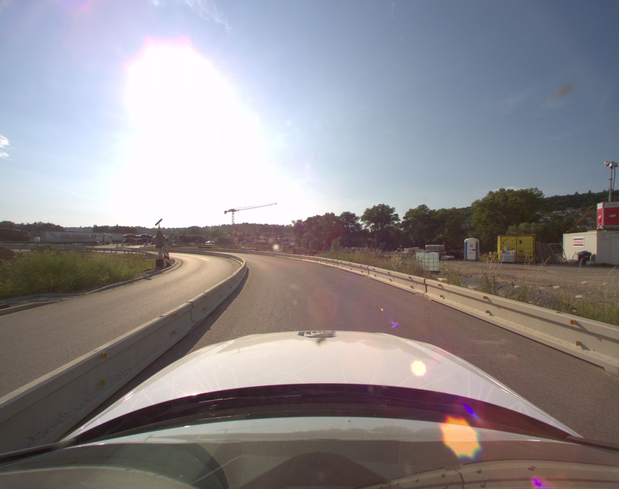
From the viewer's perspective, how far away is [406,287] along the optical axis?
719cm

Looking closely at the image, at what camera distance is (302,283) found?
9.21 m

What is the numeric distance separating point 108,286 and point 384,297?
35.0ft

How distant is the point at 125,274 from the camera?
10969 millimetres

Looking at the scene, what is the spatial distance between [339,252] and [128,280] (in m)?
13.1

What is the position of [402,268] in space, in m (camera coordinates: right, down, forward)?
(3.09, 0.86, 8.08)

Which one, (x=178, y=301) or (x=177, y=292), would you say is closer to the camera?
(x=178, y=301)

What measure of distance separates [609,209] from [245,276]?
28633 millimetres

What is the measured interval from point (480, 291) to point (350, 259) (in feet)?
28.1

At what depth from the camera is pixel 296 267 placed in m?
15.7

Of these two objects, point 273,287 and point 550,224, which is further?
point 550,224

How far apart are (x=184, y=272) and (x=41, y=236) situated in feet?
289

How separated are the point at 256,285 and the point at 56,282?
309 inches

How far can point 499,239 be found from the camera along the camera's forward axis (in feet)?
79.5

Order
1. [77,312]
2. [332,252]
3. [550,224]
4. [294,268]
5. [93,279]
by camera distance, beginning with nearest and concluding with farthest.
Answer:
[77,312]
[93,279]
[294,268]
[332,252]
[550,224]

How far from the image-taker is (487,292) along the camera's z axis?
531cm

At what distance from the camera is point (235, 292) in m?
7.74

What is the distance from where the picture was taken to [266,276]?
1163 cm

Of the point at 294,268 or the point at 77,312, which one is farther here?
the point at 294,268

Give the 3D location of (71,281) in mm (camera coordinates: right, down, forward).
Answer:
(-9453, 1458, 9021)

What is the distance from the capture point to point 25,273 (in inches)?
327

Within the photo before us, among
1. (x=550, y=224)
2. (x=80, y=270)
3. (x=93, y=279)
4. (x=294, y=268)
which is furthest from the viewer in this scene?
(x=550, y=224)

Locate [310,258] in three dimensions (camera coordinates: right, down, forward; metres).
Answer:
(-0.31, 1.30, 19.99)
